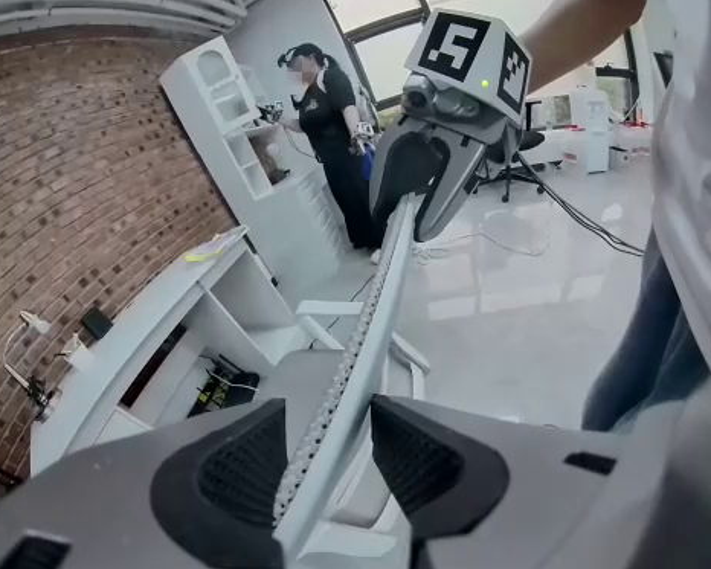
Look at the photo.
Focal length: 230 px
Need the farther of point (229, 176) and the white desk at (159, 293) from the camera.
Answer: point (229, 176)
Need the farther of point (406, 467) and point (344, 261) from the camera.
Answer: point (344, 261)
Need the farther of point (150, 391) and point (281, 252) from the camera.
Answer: point (281, 252)
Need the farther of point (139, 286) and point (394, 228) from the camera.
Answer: point (139, 286)
